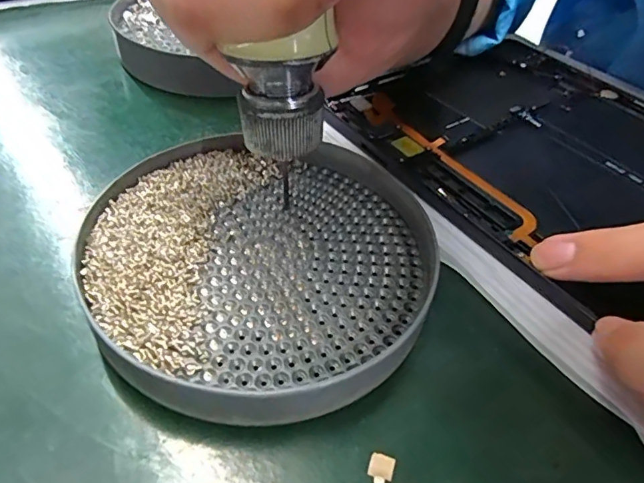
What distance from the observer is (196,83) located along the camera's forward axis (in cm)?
24.8

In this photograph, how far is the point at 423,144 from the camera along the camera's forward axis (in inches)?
9.04

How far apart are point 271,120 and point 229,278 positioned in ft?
0.170

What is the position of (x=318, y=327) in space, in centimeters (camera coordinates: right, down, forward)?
(-0.2, 2.6, 14.7)

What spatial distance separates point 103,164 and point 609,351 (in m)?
0.197

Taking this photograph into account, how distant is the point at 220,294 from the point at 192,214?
0.118 feet

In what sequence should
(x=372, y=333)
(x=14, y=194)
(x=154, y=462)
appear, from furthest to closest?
(x=14, y=194), (x=372, y=333), (x=154, y=462)

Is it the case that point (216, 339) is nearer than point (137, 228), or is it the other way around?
point (216, 339)

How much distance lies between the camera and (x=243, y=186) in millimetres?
187

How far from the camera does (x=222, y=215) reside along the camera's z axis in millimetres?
176

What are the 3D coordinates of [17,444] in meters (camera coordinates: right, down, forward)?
(-0.080, 0.053, 0.123)

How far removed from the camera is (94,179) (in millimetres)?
197

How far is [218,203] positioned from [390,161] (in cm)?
8.1

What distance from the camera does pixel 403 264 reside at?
16.8cm

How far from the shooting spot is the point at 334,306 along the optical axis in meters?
0.153

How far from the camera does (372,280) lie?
0.162 metres

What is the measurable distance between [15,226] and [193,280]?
7.9cm

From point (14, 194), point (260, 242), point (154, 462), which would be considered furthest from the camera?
point (14, 194)

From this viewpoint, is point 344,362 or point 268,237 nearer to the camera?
point 344,362

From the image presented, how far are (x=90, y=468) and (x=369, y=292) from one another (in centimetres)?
9.3

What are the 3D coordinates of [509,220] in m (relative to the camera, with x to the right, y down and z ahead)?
(0.075, -0.008, 0.196)

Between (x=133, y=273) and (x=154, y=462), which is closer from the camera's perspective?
(x=154, y=462)

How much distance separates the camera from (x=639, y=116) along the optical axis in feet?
0.872
